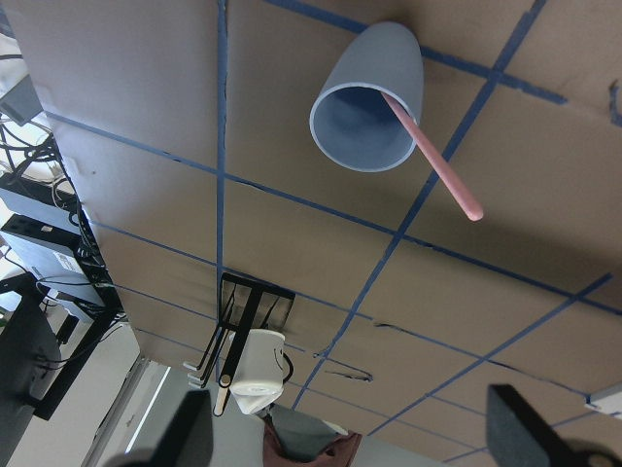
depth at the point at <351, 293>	72.1 centimetres
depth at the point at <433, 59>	37.9 centimetres
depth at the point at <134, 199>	68.0 centimetres
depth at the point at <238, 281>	77.3 centimetres
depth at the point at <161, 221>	70.7 centimetres
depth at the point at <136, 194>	66.4 centimetres
